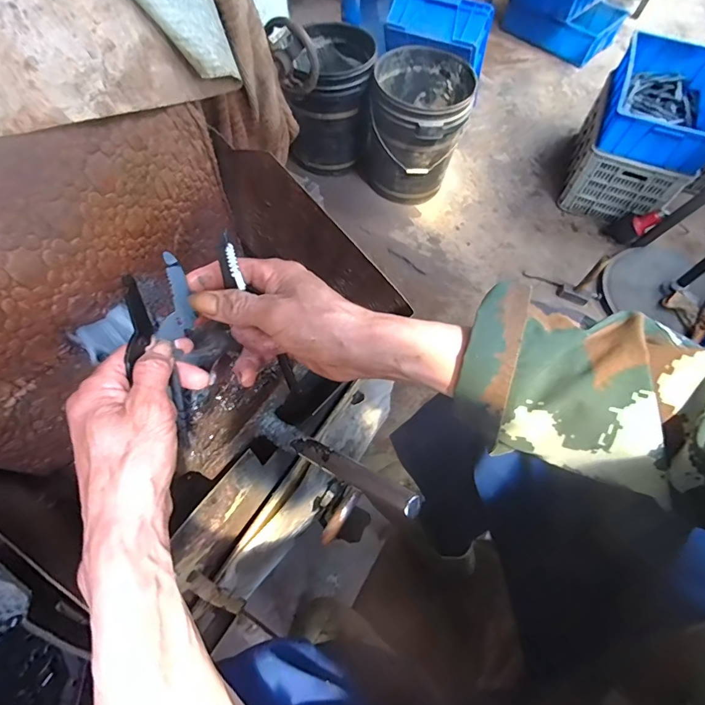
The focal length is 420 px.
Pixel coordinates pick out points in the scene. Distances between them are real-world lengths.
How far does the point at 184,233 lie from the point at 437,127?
1.181m

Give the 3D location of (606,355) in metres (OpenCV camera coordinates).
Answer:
(0.163, 0.002, 0.271)

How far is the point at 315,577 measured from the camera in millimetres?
1125

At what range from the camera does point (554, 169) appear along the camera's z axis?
1949mm

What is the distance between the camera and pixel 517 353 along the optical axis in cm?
27.4

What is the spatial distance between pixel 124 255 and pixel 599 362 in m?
0.458

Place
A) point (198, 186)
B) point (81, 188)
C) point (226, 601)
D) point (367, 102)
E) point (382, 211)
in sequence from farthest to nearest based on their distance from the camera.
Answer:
point (382, 211) > point (367, 102) > point (198, 186) > point (226, 601) > point (81, 188)

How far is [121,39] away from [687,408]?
1.737 ft

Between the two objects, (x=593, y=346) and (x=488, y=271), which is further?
(x=488, y=271)

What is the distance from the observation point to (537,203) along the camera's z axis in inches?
71.98

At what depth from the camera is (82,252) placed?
40.0 centimetres

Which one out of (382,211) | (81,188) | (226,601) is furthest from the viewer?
(382,211)

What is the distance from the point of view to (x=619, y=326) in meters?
0.281

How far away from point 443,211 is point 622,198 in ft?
2.234

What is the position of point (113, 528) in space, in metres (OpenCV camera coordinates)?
(-0.132, 0.097, 0.228)

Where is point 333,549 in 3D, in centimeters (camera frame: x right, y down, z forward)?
(-5.1, 53.7, 114.1)

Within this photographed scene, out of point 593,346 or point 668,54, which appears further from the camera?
point 668,54

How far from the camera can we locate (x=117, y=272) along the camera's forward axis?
1.464 ft

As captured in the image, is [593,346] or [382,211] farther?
[382,211]

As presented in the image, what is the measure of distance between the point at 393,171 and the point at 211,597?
1.558 metres

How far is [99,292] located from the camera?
1.415 feet

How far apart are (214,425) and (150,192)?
0.265 m

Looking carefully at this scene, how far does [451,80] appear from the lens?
1.592 metres
